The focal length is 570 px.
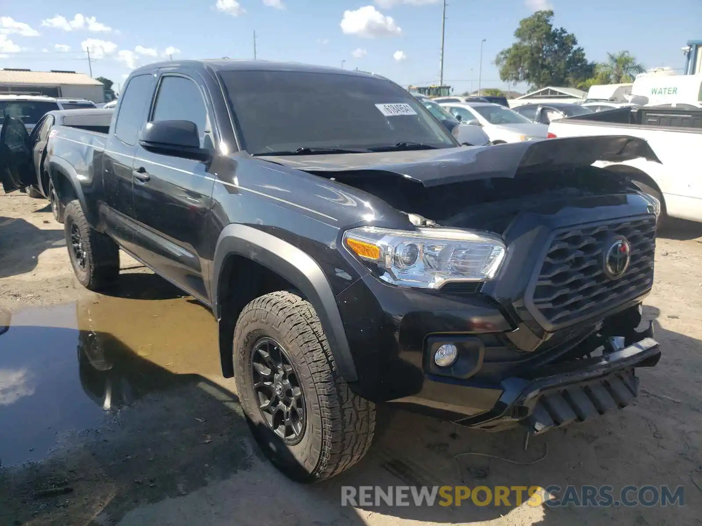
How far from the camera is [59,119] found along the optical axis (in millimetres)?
8062

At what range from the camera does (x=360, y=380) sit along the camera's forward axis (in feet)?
7.19

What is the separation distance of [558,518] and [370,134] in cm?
229

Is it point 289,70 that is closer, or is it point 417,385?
point 417,385

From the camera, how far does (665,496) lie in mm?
2623

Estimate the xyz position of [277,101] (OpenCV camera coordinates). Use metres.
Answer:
(-0.43, -0.95, 3.38)

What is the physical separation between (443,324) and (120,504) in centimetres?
169

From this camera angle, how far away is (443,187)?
2.41 m

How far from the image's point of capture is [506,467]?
9.38 feet

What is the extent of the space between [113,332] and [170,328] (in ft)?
1.45

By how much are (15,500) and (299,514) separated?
130 centimetres

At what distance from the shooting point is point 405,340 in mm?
2100

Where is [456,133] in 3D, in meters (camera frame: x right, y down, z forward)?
(0.77, -0.95, 4.21)

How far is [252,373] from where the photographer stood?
2.85 metres

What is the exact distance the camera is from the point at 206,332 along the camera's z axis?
4582 mm

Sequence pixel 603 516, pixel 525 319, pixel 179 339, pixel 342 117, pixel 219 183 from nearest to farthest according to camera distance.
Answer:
1. pixel 525 319
2. pixel 603 516
3. pixel 219 183
4. pixel 342 117
5. pixel 179 339

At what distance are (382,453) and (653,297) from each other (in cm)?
341

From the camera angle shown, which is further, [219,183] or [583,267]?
[219,183]

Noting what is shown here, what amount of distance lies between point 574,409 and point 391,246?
1000 millimetres

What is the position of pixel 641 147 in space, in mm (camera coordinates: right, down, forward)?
(1397, -555, 2756)

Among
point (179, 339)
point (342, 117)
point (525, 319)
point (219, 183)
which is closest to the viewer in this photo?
point (525, 319)

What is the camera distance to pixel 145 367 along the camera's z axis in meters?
3.98

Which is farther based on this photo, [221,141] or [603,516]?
[221,141]
